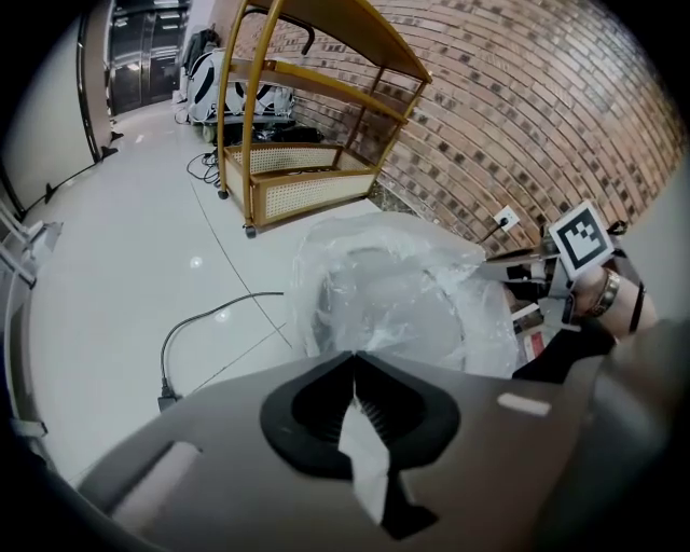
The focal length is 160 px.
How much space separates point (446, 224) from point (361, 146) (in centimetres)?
62.5

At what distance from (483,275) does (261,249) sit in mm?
547

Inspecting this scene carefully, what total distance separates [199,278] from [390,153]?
0.94 m

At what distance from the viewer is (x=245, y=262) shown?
0.42m

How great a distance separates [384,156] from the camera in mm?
696

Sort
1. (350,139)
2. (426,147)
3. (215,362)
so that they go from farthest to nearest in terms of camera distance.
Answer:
(350,139) > (426,147) > (215,362)

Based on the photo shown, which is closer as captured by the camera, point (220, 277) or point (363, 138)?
point (220, 277)

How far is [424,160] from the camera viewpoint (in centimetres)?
63.3

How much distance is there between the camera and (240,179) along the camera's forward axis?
0.38 meters

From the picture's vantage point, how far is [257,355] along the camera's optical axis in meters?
0.32

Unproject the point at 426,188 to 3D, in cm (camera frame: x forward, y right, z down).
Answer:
(69.6, 37.1, -41.7)

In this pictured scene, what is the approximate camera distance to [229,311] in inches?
13.36

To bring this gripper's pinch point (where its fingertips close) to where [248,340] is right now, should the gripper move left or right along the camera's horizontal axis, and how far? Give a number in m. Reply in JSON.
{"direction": "left", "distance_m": 0.241}

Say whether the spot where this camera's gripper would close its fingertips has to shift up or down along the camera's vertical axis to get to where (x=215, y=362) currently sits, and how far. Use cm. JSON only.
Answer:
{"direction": "down", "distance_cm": 14.0}

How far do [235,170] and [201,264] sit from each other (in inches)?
11.57

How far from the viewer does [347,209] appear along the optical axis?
75.1 cm

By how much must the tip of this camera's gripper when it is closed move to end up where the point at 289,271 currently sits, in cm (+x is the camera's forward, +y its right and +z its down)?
(35.4, -18.6, -6.2)

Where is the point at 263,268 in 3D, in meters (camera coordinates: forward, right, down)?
(0.434, -0.246, -0.014)

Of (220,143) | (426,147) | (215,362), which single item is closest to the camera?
(215,362)

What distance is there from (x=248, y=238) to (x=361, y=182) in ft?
1.80

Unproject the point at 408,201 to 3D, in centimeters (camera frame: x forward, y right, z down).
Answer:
(78.7, 30.4, -38.2)

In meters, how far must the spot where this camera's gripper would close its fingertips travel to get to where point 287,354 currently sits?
0.31

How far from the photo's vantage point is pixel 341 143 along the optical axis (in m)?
0.83

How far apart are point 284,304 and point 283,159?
627 millimetres

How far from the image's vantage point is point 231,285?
373 mm

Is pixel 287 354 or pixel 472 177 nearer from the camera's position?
pixel 287 354

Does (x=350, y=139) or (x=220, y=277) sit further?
(x=350, y=139)
